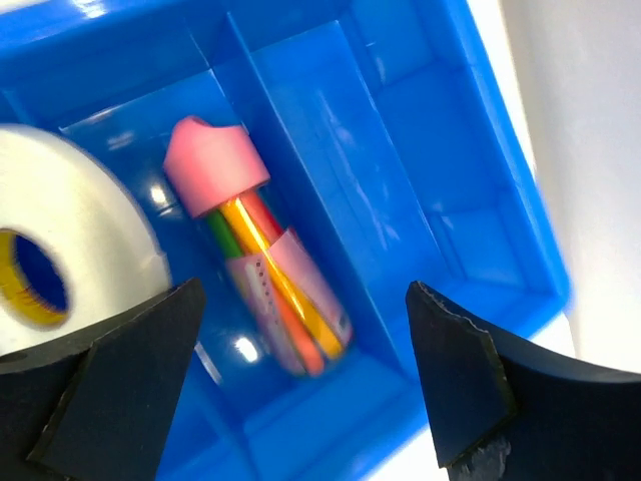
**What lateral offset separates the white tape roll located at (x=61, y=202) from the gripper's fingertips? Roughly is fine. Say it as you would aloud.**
Eight centimetres to the left.

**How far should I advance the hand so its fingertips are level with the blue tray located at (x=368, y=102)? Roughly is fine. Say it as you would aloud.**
Fourteen centimetres.

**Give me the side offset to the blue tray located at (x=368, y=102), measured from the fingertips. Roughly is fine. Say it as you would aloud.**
Three centimetres to the right.

